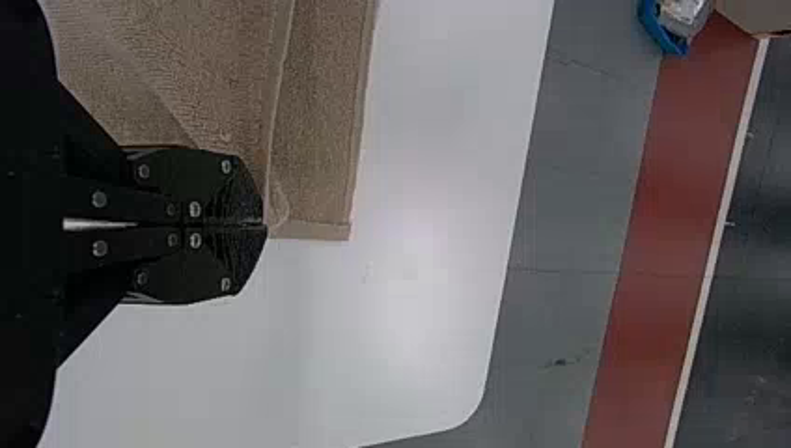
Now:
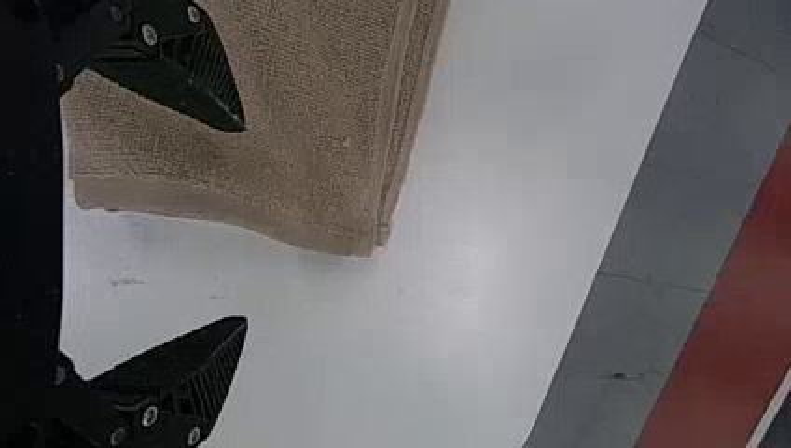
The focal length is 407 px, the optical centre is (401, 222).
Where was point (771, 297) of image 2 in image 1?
[666, 270]
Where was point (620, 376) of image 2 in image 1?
[561, 362]
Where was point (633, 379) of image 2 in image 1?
[572, 363]
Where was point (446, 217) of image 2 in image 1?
[391, 208]
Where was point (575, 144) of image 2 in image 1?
[477, 144]
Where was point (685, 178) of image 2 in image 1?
[581, 177]
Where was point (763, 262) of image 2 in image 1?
[654, 240]
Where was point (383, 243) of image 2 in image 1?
[346, 233]
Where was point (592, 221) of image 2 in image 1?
[500, 201]
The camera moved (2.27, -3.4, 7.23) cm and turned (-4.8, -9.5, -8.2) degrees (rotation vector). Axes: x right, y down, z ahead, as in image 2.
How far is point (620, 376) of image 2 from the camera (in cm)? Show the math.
In image 1: (561, 362)
Lens distortion: small
Without the rotation = (561, 362) rotated by (4.8, 9.5, 8.2) degrees = (618, 361)
Disparity in y = 361 - 376 = -15 px
Pixels from centre = 361 - 222 = 139 px
Depth = (focal length * move down - pixels from centre * move ahead) / disparity = (407 * (-3.4) - 139 * 7.23) / (-15) = (-1383.8 - 1004.97) / (-15) = -2388.77 / (-15) = 159.3 cm
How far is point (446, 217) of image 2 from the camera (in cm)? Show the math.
In image 1: (391, 208)
Lens distortion: small
Without the rotation = (391, 208) rotated by (4.8, 9.5, 8.2) degrees = (463, 177)
Disparity in y = 177 - 217 = -40 px
Pixels from centre = 177 - 222 = -45 px
Depth = (focal length * move down - pixels from centre * move ahead) / disparity = (407 * (-3.4) - (-45) * 7.23) / (-40) = (-1383.8 - (-325.35)) / (-40) = -1058.45 / (-40) = 26.5 cm
